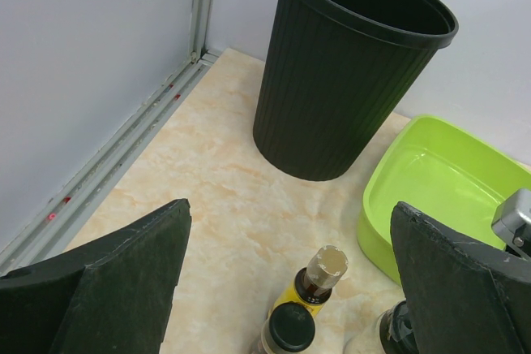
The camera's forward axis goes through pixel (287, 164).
- where's the yellow-capped sauce bottle relative to the fingertips? xyz in millimetres, axes x forward, y left, z up
= (158, -19, -91)
- Where in 3D space is the black-lidded jar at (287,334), relative to the camera? Use the camera axes x forward, y left, z up and give the answer in millimetres.
= (285, 0, -139)
